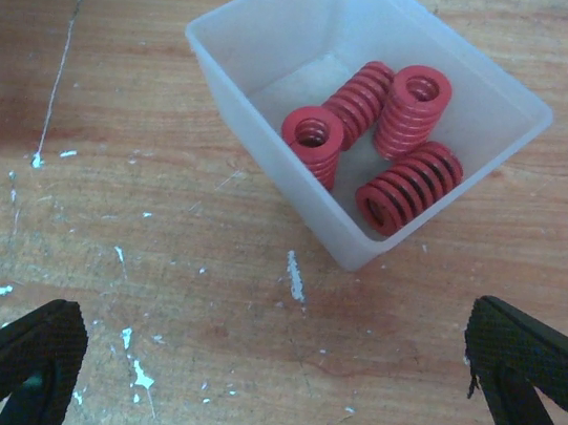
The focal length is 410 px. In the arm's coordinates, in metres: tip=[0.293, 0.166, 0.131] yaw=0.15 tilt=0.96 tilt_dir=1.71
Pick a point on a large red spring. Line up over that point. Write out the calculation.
Large red spring: pixel (391, 200)
Going straight down, the gripper lands at: (276, 359)
Offset right in the image ~ 0.057 m
Offset up in the image ~ 0.071 m
Image right, in the arm's axes = (cos(yaw), sin(yaw)) = (cos(0.15), sin(0.15)) = (0.989, 0.149)
Image up, in the arm's axes = (-sin(yaw), cos(yaw)) = (-0.149, 0.989)
Move = offset right * image right + offset up * image up = 0.057 * (0.989, 0.149) + 0.071 * (-0.149, 0.989) = (0.046, 0.079) m
New position = tip + move = (0.293, 0.166) + (0.046, 0.079) = (0.339, 0.245) m
Length of the move = sqrt(0.046**2 + 0.079**2) = 0.091 m
Lined up already (within 0.02 m)? 0.091 >= 0.02, so no
